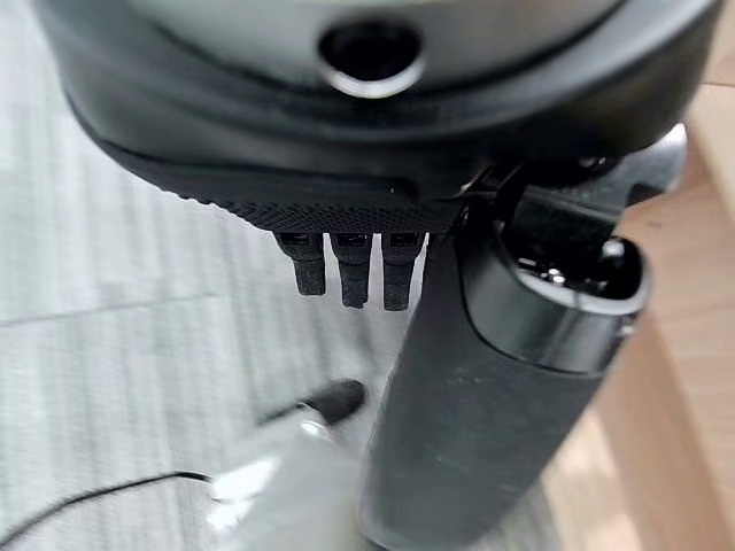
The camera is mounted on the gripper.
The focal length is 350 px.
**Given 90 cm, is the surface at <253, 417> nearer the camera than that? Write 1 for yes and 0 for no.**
1

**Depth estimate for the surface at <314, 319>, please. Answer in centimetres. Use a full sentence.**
In camera coordinates, the surface at <314, 319> has a depth of 62.9 cm.

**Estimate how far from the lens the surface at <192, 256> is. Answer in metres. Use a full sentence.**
The z-distance from the camera to the surface at <192, 256> is 0.613 m.

